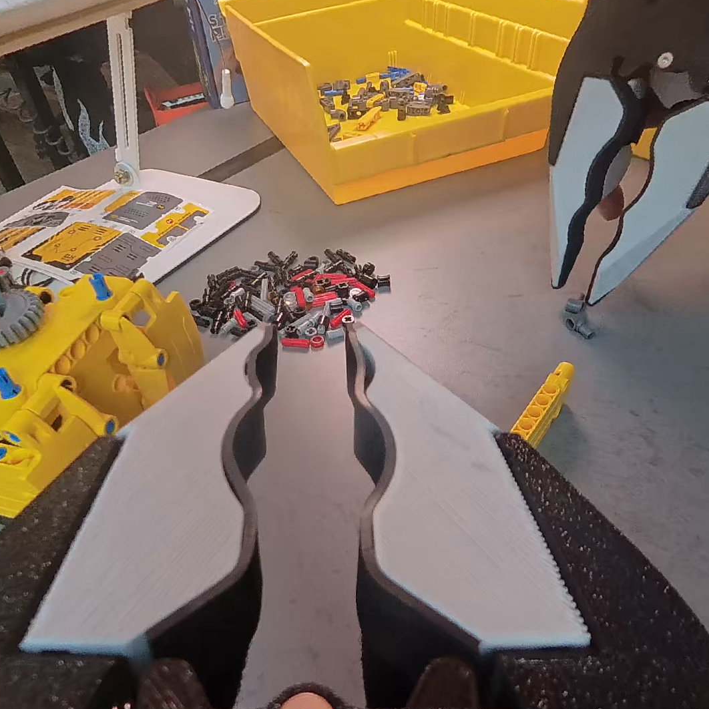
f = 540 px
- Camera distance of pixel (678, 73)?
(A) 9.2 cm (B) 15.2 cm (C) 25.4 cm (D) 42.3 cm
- C
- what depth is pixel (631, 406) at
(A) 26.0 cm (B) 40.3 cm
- A
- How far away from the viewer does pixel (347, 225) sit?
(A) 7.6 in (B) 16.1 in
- B
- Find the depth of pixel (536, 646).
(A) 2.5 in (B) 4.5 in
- A
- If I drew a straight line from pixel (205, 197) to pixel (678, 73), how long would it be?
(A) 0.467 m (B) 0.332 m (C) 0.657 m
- B
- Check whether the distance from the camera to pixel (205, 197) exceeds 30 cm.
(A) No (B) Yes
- B
